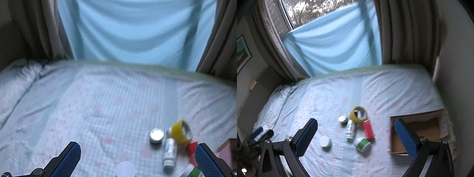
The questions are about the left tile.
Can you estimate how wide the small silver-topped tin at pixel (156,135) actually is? 5.1 cm
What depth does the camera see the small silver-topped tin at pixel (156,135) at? 49.0 cm
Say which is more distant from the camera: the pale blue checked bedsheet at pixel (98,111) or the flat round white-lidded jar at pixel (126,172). the pale blue checked bedsheet
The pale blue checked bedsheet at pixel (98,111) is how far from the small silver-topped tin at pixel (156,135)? 28.2 cm
